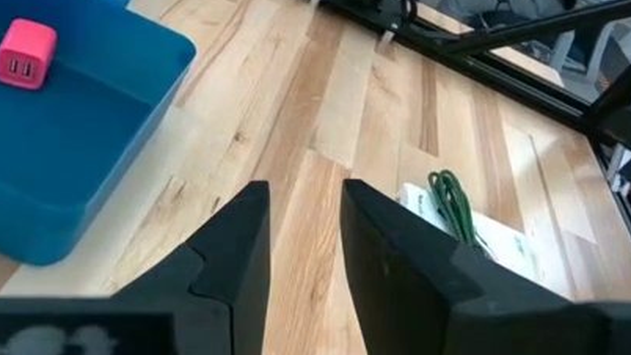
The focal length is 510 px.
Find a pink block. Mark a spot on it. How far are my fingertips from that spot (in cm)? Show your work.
Where the fingertips would meet: at (311, 204), depth ≈ 11.0 cm
Pink block: at (25, 54), depth ≈ 35.2 cm
Forward = object depth − fingertip depth = 35.2 − 11.0 = 24.2 cm
Right of the fingertips ≈ -17.6 cm
Down from the fingertips ≈ -6.1 cm
Straight-line distance = √(forward² + right² + down²) = √(24.2² + (-17.6)² + (-6.1)²) = 30.5 cm
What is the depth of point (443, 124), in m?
0.57
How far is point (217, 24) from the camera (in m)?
0.55
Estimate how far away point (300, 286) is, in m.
0.34
